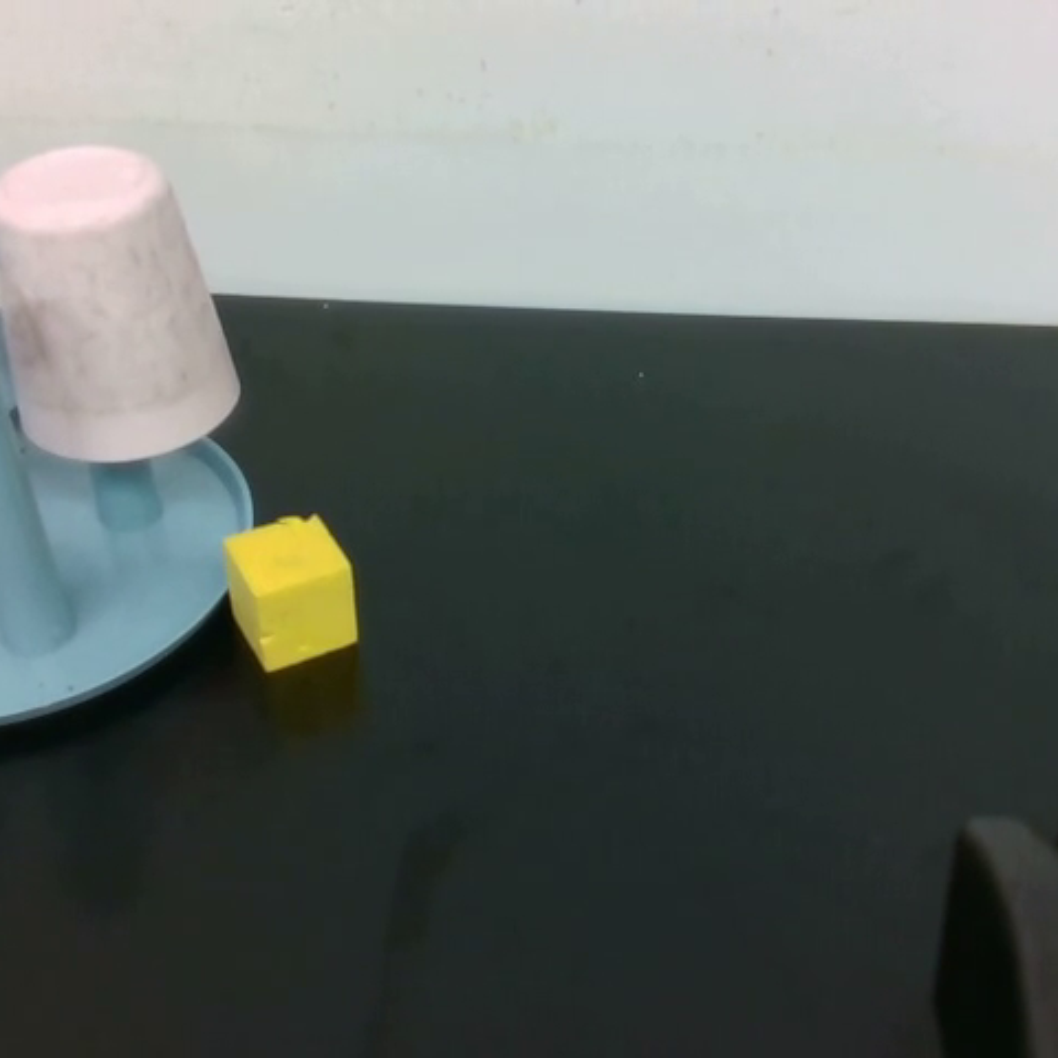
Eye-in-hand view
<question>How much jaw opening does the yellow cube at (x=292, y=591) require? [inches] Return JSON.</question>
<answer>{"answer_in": 1.5}</answer>
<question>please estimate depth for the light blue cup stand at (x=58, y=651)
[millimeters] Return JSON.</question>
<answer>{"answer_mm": 389}</answer>
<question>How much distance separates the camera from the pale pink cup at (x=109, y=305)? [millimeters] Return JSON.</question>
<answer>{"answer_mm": 365}</answer>
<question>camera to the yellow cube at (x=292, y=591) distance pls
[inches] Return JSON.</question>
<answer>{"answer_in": 15.0}</answer>
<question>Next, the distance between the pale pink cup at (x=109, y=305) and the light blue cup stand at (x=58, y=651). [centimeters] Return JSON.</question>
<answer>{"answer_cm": 10.2}</answer>
